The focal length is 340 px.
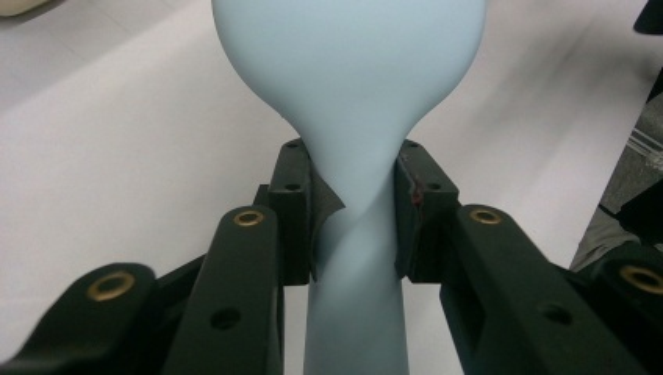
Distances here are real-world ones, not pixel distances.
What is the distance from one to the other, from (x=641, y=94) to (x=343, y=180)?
0.26 m

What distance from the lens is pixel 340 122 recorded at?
0.285 ft

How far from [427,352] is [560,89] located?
0.634 ft

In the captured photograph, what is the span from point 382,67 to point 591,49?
10.04 inches

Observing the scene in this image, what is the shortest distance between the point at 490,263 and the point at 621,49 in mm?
289

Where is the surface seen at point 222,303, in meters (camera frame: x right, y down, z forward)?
(-0.017, 0.019, 0.054)

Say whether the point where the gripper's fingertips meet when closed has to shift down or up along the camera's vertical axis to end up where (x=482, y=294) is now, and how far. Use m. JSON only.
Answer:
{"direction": "down", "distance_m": 0.024}

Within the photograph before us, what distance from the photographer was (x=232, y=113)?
18.8cm

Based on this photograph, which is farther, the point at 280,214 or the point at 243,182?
the point at 243,182

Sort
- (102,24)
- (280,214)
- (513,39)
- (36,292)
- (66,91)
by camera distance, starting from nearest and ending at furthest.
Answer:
(280,214) < (36,292) < (66,91) < (102,24) < (513,39)

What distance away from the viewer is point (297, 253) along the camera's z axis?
0.08 meters

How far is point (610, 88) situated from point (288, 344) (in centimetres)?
26.6

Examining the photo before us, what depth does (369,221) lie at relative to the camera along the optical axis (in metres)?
0.10

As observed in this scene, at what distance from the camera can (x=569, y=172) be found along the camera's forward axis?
200 mm

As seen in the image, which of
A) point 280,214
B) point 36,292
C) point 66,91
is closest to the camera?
point 280,214

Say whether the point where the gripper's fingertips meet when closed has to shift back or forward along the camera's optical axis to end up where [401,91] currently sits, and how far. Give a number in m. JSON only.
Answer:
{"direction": "back", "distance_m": 0.025}

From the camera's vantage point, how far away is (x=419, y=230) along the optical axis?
0.08 metres

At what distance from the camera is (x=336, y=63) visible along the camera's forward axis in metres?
0.08

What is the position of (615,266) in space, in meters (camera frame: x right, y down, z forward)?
(0.055, 0.015, 0.066)

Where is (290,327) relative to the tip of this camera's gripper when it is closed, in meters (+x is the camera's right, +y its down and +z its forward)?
(-0.023, 0.066, 0.042)

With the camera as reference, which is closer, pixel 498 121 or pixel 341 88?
pixel 341 88

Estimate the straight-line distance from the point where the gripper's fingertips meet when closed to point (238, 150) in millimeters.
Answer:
91

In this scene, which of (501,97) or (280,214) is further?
(501,97)

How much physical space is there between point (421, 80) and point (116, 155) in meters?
0.16

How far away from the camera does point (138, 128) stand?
0.583 ft

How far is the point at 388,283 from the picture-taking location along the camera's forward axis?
0.09 metres

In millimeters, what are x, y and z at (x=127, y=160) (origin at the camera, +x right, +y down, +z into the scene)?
(-103, -14, 170)
